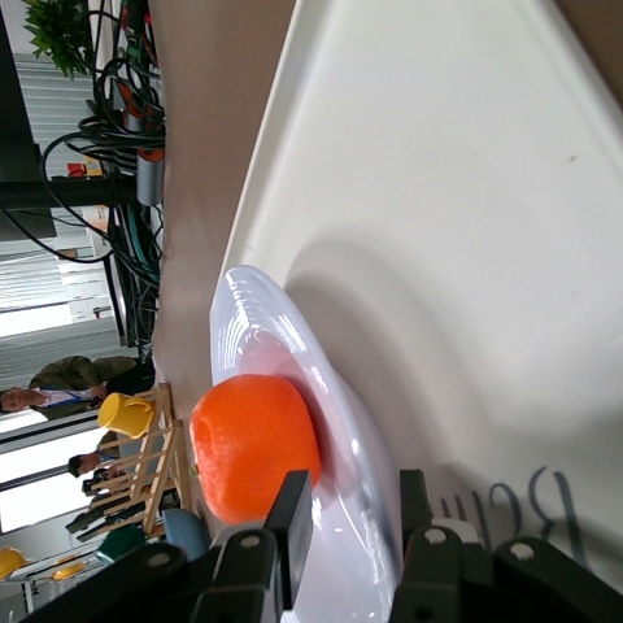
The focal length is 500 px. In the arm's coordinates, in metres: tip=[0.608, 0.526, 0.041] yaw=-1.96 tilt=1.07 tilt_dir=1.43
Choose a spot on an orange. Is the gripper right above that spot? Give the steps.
Orange: at (255, 453)
Going straight down, the gripper lands at: (358, 494)
Error right in the image ≈ -0.059 m
Error up in the image ≈ -0.012 m, ignoring height (the point only appears above the landing spot because of the viewpoint)
Image right, in the arm's axes = (cos(yaw), sin(yaw)) = (cos(-1.96), sin(-1.96)) = (-0.379, -0.925)
Image up, in the arm's axes = (-sin(yaw), cos(yaw)) = (0.925, -0.379)
Move = error right × image right + error up × image up = -0.059 × (-0.379, -0.925) + (-0.012) × (0.925, -0.379) = (0.011, 0.059) m
New position = tip + move = (0.608, 0.526) + (0.011, 0.059) = (0.619, 0.585) m
Length of the move = √(0.011² + 0.059²) = 0.060 m
Lined up (within 0.02 m)? 0.060 ≥ 0.02, so no
